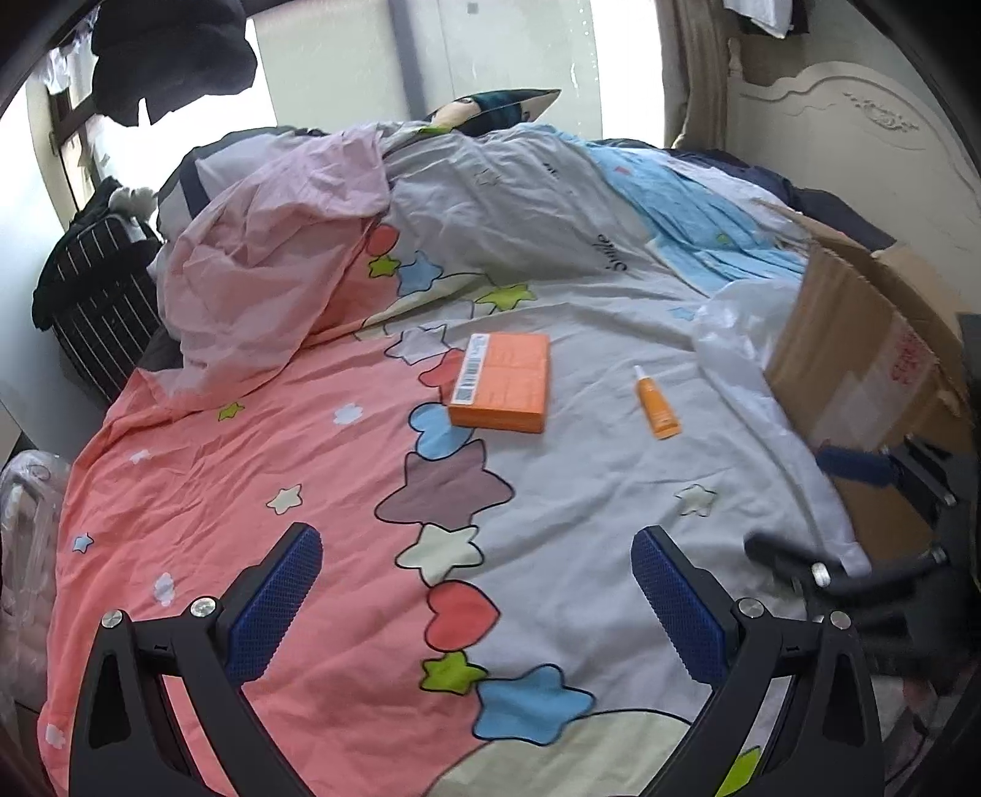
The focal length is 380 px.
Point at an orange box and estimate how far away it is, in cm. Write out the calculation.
Pixel: (500, 390)
Endpoints: (457, 376), (549, 385)
Size in pixels = sqrt((549 - 457)^2 + (385 - 376)^2) = 92 px
Physical size: about 7.6 cm
Distance from the camera = focal length * physical size / size in pixels = 380 * 7.6 / 92 = 31.4 cm
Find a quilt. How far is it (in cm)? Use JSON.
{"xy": [583, 491], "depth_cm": 25.6}
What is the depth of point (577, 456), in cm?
27.7
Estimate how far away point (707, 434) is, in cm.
27.0
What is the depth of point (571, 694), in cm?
16.8
